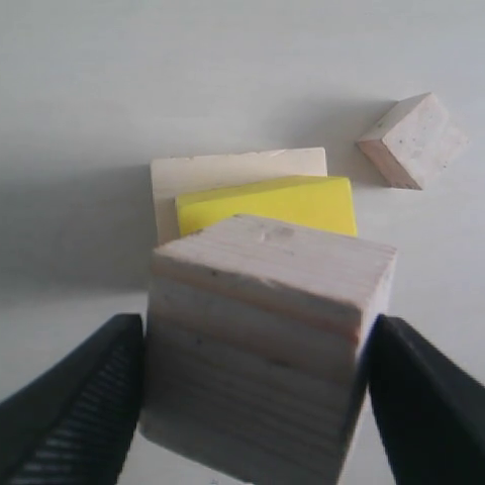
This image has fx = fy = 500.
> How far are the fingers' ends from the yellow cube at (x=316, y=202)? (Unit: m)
0.065
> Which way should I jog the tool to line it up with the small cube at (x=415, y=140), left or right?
right
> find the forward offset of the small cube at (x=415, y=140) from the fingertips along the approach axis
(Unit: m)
0.173
